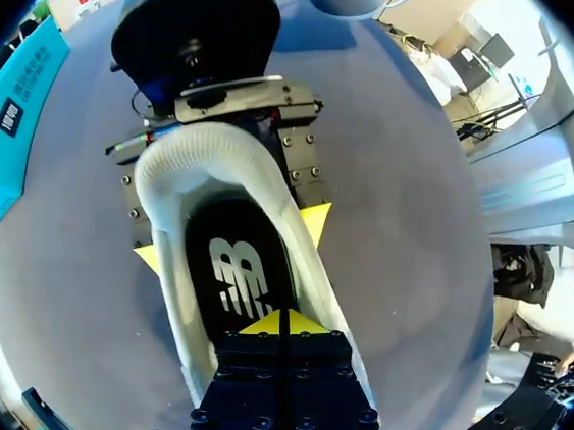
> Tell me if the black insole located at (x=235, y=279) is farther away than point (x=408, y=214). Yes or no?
No
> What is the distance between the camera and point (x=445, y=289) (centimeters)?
19.0 cm
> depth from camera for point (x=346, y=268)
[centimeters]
17.4 cm
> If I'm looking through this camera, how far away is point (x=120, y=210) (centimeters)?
14.9 cm
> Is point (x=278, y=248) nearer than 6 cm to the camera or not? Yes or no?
No
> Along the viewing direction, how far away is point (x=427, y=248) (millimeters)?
194 mm
